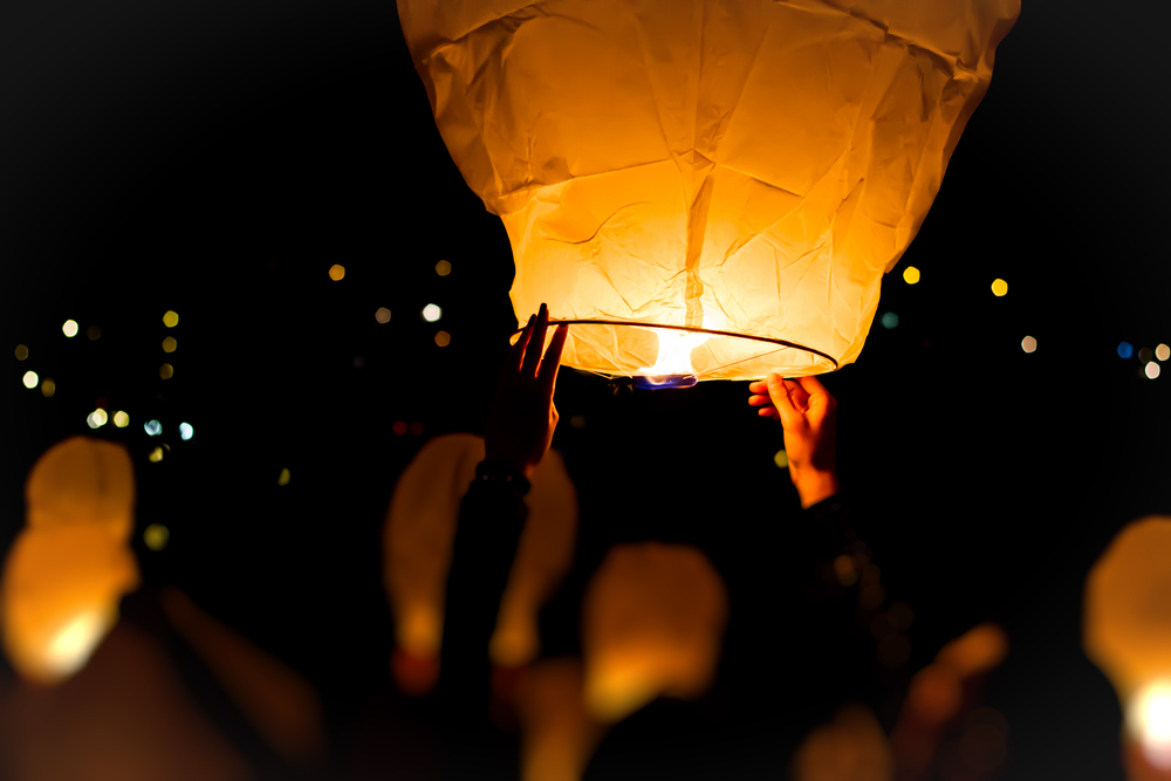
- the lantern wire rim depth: 81.3 centimeters
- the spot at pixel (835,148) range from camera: 82.2 centimeters
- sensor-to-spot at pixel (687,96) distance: 79.9 centimeters
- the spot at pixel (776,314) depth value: 85.0 centimeters
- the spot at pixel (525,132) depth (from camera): 85.4 centimeters
